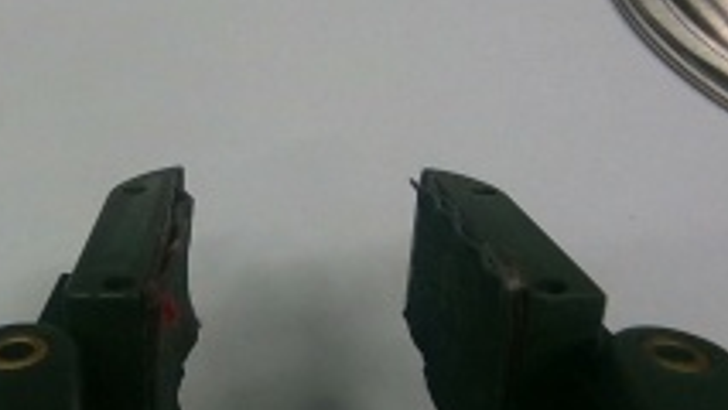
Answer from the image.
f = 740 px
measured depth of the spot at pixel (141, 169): 5.8 inches
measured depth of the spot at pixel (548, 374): 2.9 inches
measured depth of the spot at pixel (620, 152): 6.3 inches
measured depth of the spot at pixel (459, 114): 6.4 inches
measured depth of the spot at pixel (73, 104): 6.1 inches
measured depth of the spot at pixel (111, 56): 6.5 inches
